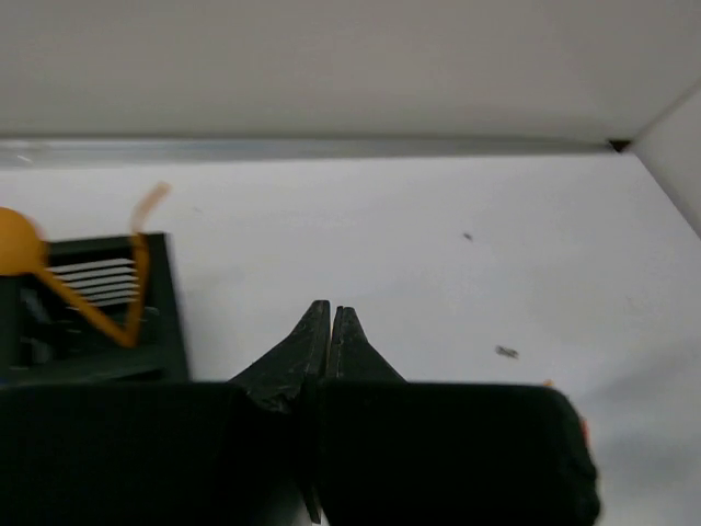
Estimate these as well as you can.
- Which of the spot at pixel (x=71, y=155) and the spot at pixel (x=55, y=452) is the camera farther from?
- the spot at pixel (x=71, y=155)
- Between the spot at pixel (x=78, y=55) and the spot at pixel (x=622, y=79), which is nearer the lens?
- the spot at pixel (x=78, y=55)
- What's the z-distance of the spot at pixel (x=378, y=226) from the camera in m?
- approximately 0.560 meters
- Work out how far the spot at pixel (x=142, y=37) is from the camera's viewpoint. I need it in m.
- approximately 0.425 meters
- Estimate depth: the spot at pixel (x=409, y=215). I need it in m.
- approximately 0.587 meters
